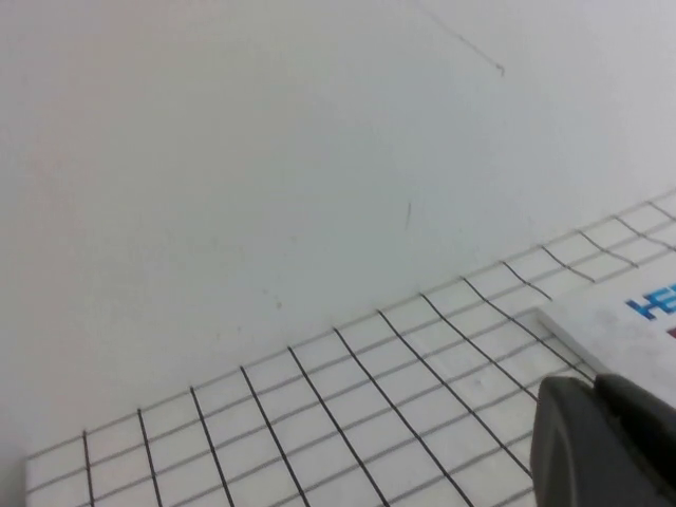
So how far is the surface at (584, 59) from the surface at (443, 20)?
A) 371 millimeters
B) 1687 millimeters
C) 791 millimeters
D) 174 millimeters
D) 174 millimeters
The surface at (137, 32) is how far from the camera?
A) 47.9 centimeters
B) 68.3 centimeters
A) 47.9 centimeters
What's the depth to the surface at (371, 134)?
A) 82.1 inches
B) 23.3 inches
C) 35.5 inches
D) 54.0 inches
B) 23.3 inches
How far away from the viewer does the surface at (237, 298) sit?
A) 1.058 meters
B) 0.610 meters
B) 0.610 meters
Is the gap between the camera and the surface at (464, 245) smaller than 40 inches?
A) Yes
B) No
A) Yes
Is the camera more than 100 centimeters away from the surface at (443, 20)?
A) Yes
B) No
B) No
